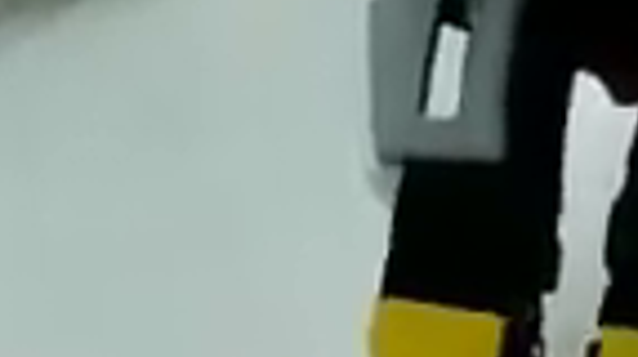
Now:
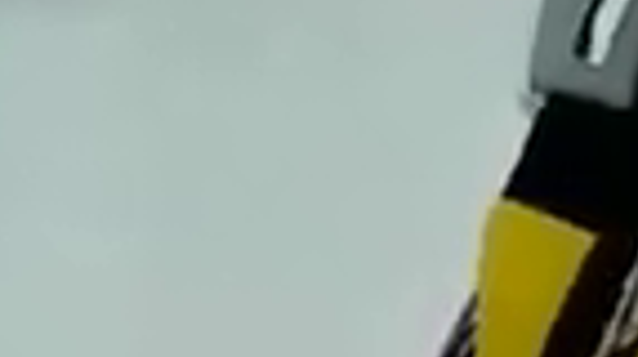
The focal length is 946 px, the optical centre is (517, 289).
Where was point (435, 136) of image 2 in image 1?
[228, 228]
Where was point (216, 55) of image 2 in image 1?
[28, 166]
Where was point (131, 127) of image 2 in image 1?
out of view
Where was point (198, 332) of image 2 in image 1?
out of view
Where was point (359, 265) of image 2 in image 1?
out of view
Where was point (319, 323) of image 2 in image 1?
out of view
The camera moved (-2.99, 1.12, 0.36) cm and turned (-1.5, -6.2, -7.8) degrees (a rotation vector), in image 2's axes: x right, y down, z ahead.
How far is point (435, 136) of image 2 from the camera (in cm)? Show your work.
In image 1: (228, 228)
Lens distortion: too large to triangulate
Depth ≈ 29.2 cm
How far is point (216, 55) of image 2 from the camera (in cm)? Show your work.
In image 1: (28, 166)
Lens distortion: too large to triangulate
Depth ≈ 36.2 cm
